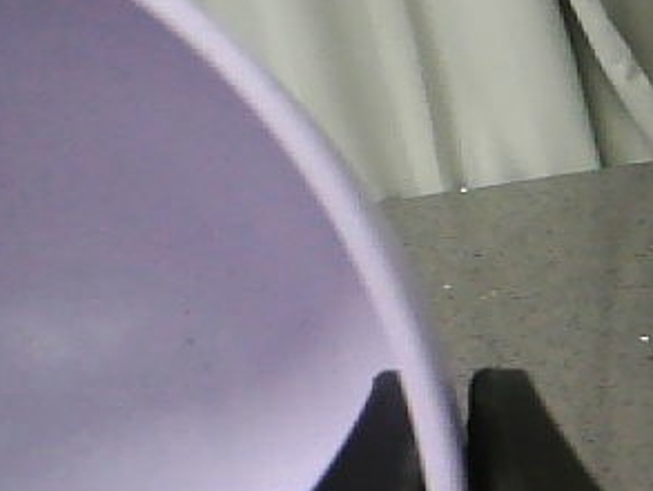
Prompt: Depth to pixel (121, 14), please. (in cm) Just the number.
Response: 13.4

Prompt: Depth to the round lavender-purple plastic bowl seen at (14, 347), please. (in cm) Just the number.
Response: 17.3

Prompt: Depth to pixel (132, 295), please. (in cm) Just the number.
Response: 16.5

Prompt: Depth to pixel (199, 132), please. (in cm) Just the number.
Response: 14.4

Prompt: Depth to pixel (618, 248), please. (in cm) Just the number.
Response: 89.8

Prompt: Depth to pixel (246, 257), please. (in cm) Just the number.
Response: 15.2

